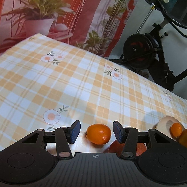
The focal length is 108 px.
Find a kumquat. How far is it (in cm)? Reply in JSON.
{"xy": [98, 134], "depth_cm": 15.5}
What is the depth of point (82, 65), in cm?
29.7
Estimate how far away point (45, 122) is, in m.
0.166
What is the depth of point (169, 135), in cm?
23.8
